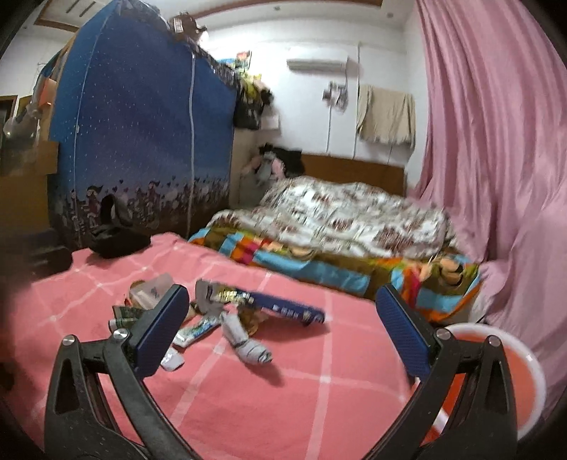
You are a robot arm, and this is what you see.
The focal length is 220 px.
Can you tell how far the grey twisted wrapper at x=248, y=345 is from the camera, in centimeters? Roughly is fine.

18 centimeters

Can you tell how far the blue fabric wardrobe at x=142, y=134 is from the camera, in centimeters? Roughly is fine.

86 centimeters

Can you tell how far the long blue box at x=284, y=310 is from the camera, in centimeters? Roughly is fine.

22 centimeters

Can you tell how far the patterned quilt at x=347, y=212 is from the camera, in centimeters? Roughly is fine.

109 centimeters

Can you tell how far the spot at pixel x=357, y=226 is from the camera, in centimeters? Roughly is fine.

91 centimeters

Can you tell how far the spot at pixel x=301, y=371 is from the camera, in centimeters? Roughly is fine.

17 centimeters

